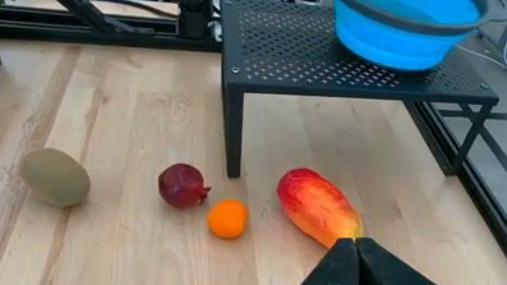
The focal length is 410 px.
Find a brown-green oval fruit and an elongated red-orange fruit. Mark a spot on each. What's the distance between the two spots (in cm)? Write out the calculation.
Brown-green oval fruit: pixel (56, 177), depth ≈ 40.7 cm
Elongated red-orange fruit: pixel (317, 207), depth ≈ 43.5 cm
Difference across the image ≈ 26.2 cm
Depth difference = 43.5 - 40.7 = 2.8 cm
Total distance = √(difference across the image² + depth difference²) = √(26.2² + 2.8²) = 26.3 cm
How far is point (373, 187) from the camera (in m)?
0.54
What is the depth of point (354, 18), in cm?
44.7
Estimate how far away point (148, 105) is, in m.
0.58
